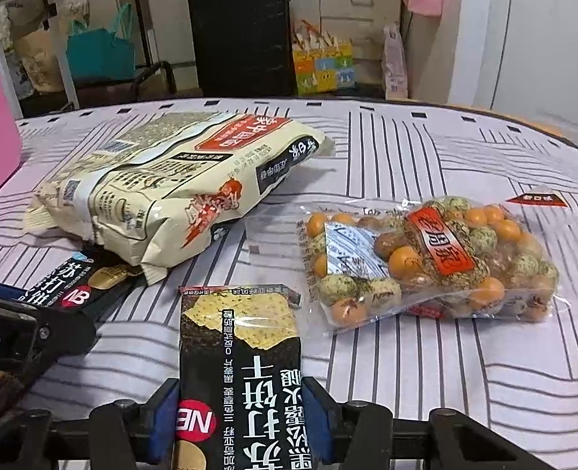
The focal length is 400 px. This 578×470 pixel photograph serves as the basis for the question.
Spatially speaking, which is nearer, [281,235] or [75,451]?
[75,451]

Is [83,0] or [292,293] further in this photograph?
[83,0]

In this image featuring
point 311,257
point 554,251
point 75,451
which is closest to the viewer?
point 75,451

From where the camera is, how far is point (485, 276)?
0.592 ft

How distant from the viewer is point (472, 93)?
42.90 inches

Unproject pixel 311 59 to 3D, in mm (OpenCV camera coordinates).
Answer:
(105, -717, 1532)

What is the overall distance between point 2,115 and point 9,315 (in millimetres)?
324

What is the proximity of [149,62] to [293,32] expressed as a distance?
1.935 feet

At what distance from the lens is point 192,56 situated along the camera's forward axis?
1.579 m

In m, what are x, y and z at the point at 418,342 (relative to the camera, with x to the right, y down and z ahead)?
(0.064, 0.050, 0.182)

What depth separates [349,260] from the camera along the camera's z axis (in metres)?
0.197

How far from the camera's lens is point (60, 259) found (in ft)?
0.765

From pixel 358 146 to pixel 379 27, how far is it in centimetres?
150.1

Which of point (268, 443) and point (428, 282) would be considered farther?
point (428, 282)

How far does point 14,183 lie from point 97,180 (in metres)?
0.201

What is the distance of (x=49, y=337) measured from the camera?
13.6 centimetres

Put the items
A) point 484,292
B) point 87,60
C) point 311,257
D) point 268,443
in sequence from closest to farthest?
point 268,443, point 484,292, point 311,257, point 87,60

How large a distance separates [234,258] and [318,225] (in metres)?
0.051

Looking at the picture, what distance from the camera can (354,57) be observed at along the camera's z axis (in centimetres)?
162.5

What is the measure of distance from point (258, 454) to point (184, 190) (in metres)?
0.126

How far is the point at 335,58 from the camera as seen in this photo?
1563 millimetres

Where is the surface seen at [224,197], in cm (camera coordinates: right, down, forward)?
(-3.3, -2.0, 20.7)

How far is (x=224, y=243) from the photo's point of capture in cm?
23.8
